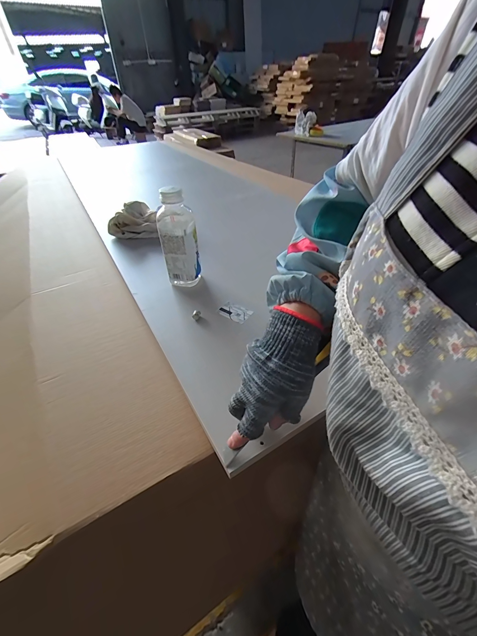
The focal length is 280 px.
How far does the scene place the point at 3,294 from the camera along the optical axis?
2.288ft

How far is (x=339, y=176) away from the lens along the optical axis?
304 millimetres

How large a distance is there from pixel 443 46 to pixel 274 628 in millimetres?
1131

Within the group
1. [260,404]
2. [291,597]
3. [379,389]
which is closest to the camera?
[379,389]

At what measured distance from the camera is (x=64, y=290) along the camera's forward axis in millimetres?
598

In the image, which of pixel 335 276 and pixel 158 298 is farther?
pixel 158 298

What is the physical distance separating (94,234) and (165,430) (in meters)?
0.672

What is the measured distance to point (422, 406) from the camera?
129 mm

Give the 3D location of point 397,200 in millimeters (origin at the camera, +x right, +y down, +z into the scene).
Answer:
(98, -72, 169)

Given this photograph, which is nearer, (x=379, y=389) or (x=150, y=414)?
(x=379, y=389)

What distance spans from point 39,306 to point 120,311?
16.9 cm

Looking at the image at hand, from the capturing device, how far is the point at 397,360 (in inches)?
5.53

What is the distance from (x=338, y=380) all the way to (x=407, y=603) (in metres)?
0.248

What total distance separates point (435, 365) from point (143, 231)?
2.435 feet

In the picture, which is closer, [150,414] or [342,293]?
[342,293]

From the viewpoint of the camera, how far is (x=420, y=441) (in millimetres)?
128

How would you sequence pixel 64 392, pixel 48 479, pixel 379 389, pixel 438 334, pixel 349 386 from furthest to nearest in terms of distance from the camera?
pixel 64 392
pixel 48 479
pixel 349 386
pixel 379 389
pixel 438 334

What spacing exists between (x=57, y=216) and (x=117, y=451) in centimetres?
87.8

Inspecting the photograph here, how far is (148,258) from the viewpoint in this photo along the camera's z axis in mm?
660

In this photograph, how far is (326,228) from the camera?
31.4 centimetres

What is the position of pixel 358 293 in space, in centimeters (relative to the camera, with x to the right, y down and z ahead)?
(7.3, -1.5, 16.8)

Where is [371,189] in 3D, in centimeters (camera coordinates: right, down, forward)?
(13.4, -12.9, 27.7)

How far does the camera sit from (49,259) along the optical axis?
68.5 centimetres
